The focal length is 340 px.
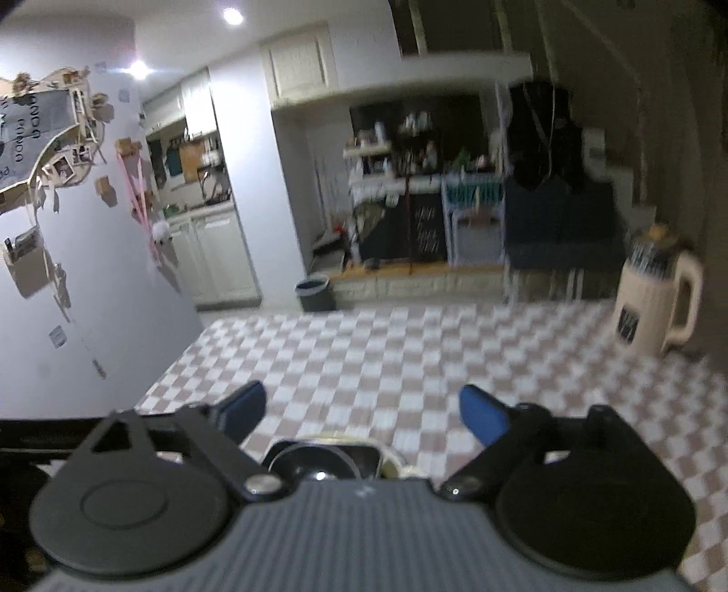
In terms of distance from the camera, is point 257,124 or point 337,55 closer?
point 337,55

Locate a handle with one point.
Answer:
[691, 300]

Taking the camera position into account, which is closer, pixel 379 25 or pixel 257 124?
pixel 379 25

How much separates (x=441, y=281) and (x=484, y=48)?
1576mm

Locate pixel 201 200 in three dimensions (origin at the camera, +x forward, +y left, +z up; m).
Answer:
(2.739, 1.491, 0.989)

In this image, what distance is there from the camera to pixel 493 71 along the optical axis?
1508 millimetres

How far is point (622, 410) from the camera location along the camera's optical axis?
1.281ft

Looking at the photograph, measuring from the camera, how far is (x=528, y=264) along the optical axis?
1727 mm

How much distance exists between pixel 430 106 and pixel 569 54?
1067mm

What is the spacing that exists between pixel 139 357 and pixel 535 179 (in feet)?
7.246

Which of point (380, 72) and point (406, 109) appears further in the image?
point (406, 109)

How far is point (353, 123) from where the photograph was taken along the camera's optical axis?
220.1 cm

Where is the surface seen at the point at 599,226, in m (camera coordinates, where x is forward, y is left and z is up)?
(1.742, -1.502, 0.528)

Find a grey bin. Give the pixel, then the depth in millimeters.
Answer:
(314, 294), 2241 millimeters

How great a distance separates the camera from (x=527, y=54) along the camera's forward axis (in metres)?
1.396

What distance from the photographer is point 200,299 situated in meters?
2.811

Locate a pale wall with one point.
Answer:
(91, 273)

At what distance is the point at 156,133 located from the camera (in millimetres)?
2238

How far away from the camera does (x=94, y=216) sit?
0.847m

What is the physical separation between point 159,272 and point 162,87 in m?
1.883
